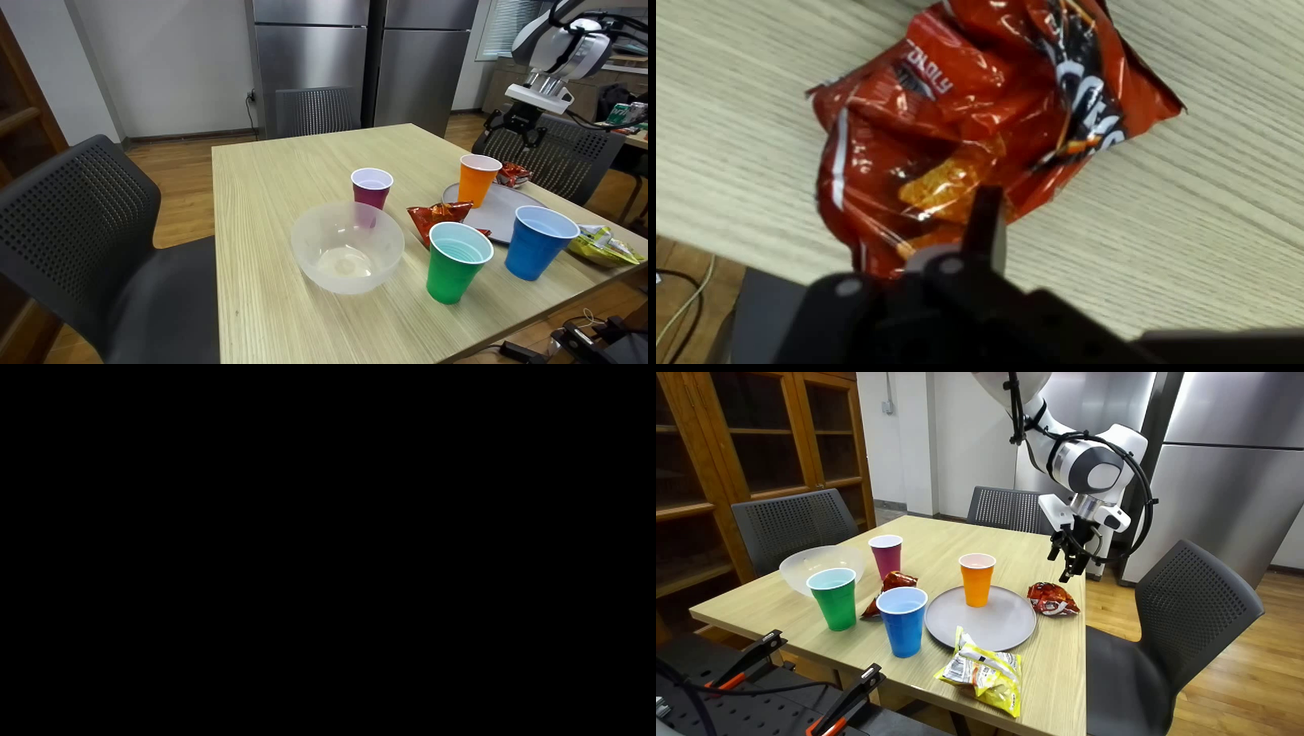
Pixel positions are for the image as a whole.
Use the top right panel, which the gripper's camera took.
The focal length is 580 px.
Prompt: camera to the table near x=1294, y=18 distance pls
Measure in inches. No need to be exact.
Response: 10in

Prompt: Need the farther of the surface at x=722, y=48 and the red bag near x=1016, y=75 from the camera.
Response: the surface at x=722, y=48

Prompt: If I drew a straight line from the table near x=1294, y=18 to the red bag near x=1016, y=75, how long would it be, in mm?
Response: 149mm

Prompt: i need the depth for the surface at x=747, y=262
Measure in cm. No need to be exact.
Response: 25cm

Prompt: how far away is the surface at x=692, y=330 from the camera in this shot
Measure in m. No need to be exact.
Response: 1.05m

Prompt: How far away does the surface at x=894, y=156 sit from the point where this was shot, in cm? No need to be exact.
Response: 18cm

